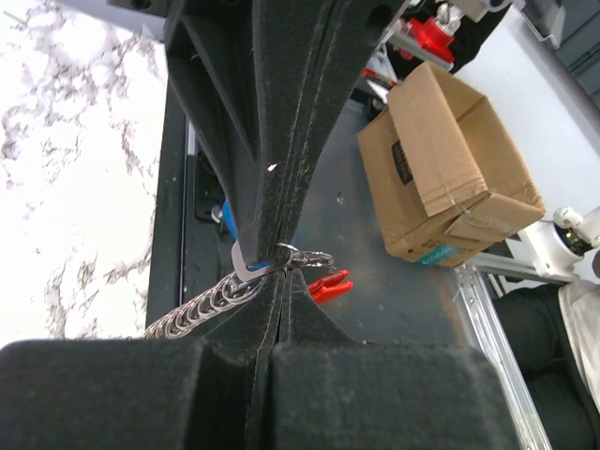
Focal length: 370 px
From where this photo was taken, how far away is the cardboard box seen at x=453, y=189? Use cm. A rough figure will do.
50 cm
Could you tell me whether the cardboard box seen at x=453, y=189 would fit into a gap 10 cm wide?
no
